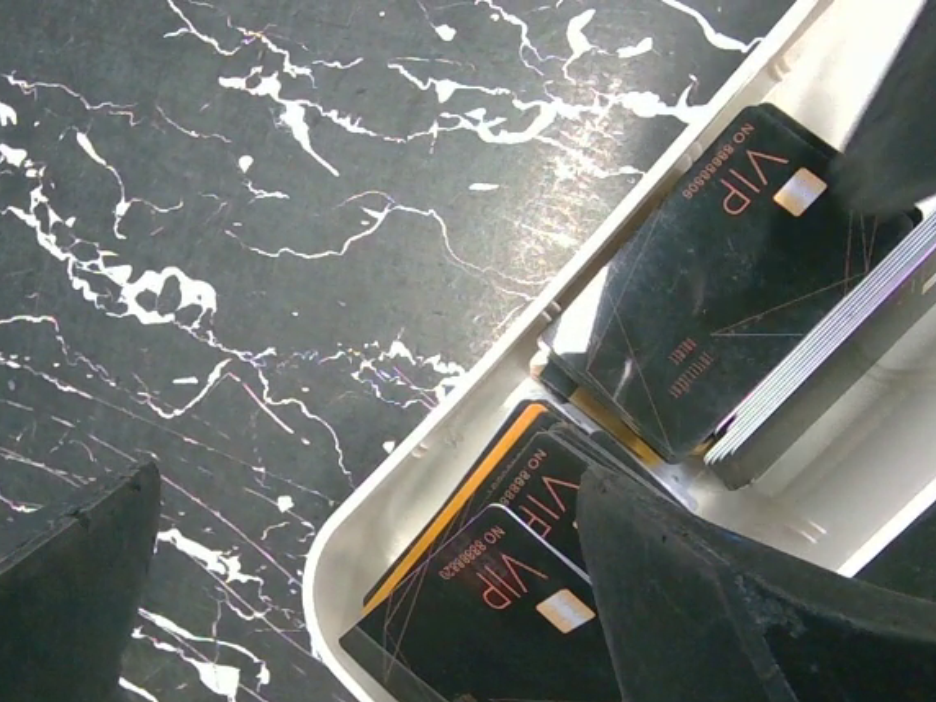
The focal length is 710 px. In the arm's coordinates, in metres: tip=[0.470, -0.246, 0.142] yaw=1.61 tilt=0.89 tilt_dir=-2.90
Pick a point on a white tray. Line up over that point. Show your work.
White tray: at (905, 442)
Where the gripper would land: (405, 462)
Error right in the picture ~ 0.132 m
Error up in the picture ~ 0.006 m
Picture right, in the arm's axes = (cos(yaw), sin(yaw)) = (cos(1.61), sin(1.61)) = (-0.039, 0.999)
Picture up, in the arm's axes = (-sin(yaw), cos(yaw)) = (-0.999, -0.039)
Move = error right * picture right + error up * picture up = 0.132 * (-0.039, 0.999) + 0.006 * (-0.999, -0.039) = (-0.011, 0.132) m
New position = tip + move = (0.470, -0.246) + (-0.011, 0.132) = (0.459, -0.114) m
Distance to move = sqrt((-0.011)**2 + 0.132**2) = 0.132 m
Lined up already (within 0.02 m)? 0.132 >= 0.02, so no
